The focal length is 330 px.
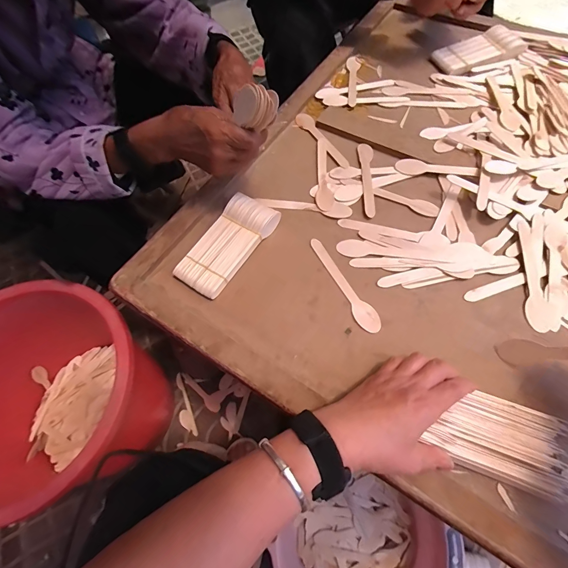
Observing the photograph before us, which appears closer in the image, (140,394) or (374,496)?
(374,496)

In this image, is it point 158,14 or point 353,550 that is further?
point 353,550

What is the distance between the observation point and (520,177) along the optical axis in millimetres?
482

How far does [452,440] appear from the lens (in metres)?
0.325

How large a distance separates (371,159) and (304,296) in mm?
274

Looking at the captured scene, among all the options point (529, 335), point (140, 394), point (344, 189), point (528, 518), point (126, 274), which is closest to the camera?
point (528, 518)

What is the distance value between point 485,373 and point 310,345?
20.4 cm

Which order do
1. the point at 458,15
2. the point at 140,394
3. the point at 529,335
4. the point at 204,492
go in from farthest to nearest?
the point at 140,394 → the point at 458,15 → the point at 529,335 → the point at 204,492

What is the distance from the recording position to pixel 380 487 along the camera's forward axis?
2.285ft

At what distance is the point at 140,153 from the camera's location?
1.414 feet

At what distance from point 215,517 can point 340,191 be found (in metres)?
0.440

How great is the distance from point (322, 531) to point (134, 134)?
0.785 metres

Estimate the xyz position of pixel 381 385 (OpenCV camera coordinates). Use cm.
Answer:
(9.5, 9.9, 32.1)

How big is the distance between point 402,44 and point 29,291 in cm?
90.0

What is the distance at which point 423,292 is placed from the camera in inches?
16.79

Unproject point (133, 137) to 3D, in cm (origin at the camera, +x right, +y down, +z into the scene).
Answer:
(-19.0, -18.4, 41.6)

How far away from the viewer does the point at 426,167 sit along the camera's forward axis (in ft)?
1.709

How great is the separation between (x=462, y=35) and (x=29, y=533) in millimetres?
1465

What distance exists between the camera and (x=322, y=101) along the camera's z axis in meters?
0.627

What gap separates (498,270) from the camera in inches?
17.01

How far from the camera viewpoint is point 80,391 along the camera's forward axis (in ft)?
2.623

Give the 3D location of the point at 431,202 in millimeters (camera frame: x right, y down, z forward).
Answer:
(222, -122, 494)

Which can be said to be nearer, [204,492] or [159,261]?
[204,492]
